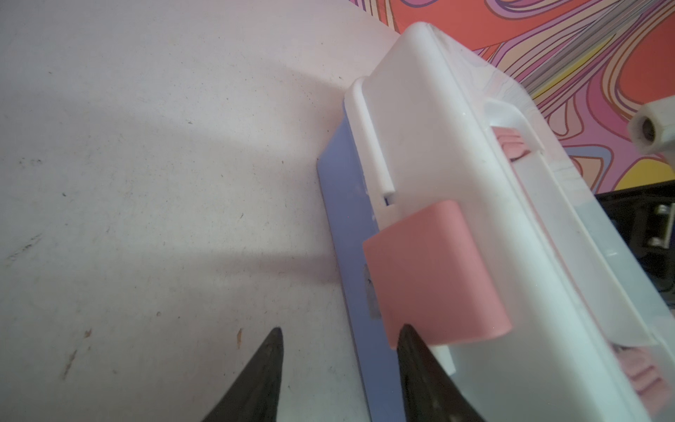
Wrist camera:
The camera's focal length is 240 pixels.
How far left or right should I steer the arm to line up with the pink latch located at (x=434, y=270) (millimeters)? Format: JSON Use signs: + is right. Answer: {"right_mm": 38}
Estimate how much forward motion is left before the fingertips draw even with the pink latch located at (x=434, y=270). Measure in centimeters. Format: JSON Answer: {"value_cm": 1}
